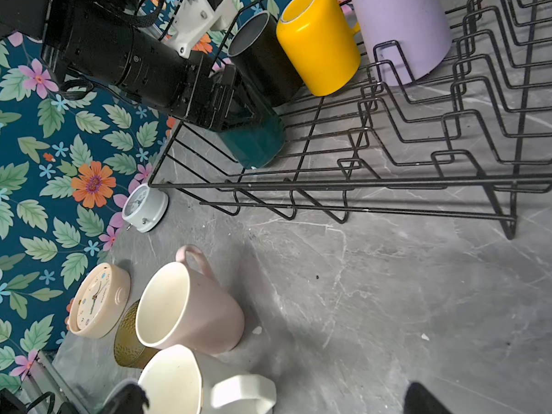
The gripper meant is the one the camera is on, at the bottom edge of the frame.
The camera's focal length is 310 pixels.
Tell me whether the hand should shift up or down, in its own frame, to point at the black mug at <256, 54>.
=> up
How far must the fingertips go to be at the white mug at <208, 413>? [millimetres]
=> 162 mm
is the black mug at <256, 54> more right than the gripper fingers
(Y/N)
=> N
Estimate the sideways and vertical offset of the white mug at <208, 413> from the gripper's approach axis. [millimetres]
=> left by 43 mm; down by 133 mm
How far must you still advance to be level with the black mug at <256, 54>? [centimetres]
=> 41.3 cm
